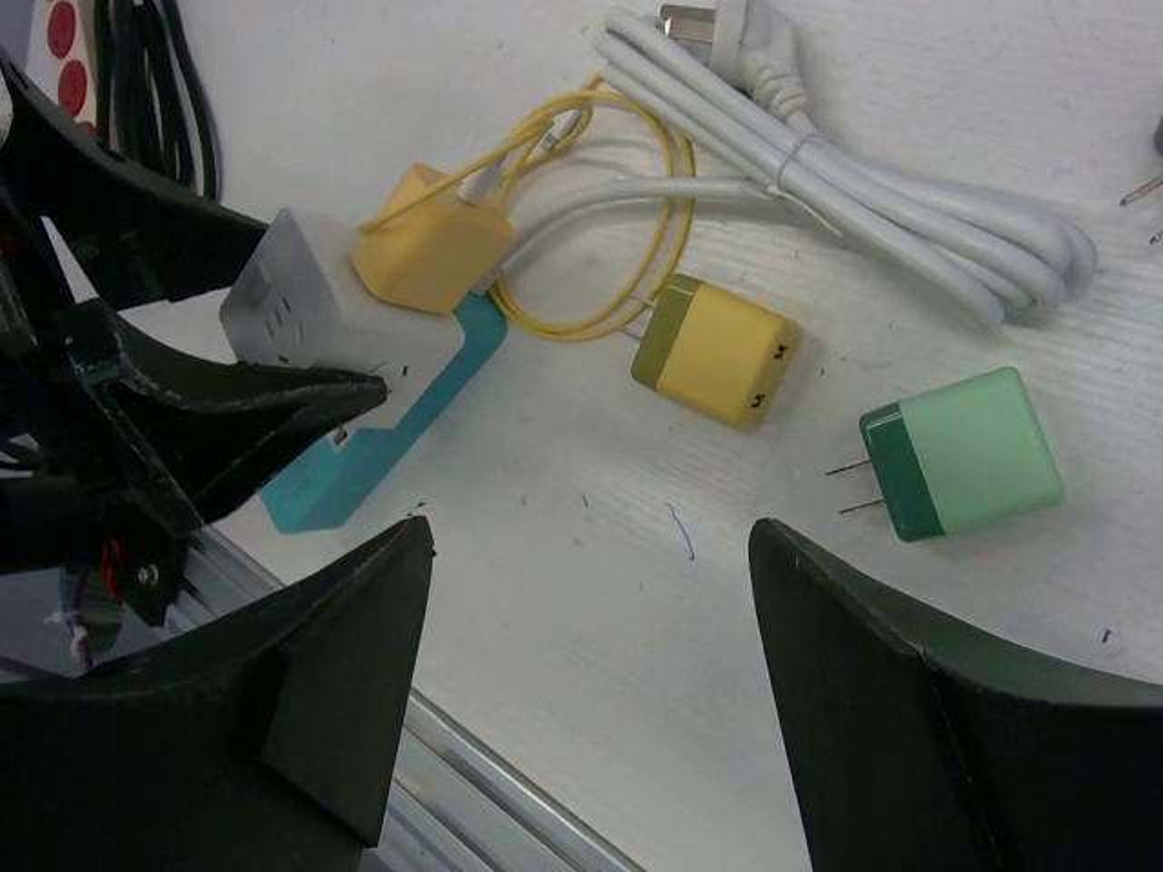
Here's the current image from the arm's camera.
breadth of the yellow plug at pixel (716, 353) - 4.8cm
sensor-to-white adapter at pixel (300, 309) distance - 24.8cm
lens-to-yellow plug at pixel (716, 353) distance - 23.7cm
